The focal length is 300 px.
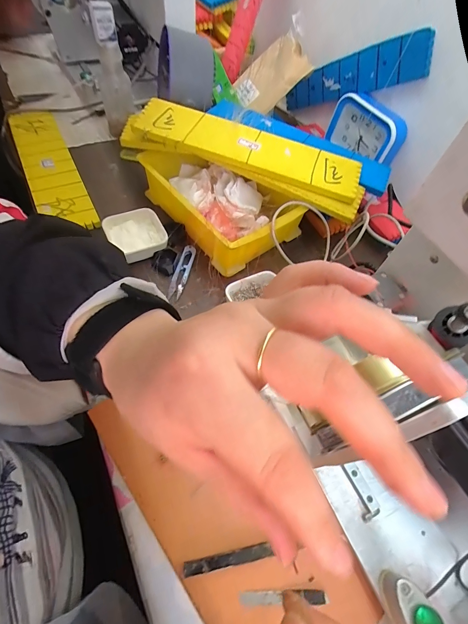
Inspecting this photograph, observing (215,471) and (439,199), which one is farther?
(439,199)

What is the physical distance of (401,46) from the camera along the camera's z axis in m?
0.475

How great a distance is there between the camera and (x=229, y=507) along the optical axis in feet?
0.990

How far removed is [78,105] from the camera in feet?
2.128

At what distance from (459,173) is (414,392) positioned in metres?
0.166

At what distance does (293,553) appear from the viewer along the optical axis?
120 millimetres

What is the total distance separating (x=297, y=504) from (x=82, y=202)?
54.4 cm

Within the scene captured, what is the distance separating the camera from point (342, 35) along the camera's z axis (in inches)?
25.68

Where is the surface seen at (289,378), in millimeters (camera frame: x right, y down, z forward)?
(19, 22, 102)

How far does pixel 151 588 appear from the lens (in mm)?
271

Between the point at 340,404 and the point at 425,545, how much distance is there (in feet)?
1.035

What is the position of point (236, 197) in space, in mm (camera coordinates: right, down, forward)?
(4, -189, 498)

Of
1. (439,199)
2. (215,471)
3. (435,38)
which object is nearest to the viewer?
(215,471)

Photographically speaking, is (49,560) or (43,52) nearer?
(49,560)

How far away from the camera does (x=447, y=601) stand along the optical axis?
27.1 cm

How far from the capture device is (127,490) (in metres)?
0.308

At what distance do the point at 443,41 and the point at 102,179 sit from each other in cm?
59.3

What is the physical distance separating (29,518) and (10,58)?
102.5 centimetres

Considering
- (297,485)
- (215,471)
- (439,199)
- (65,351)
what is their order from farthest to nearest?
(439,199) → (65,351) → (215,471) → (297,485)

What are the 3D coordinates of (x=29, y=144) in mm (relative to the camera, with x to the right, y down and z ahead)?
(-387, -317, 573)

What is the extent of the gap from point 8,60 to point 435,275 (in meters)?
1.050

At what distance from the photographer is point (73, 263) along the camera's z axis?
20.2 centimetres

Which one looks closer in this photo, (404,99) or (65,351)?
(65,351)
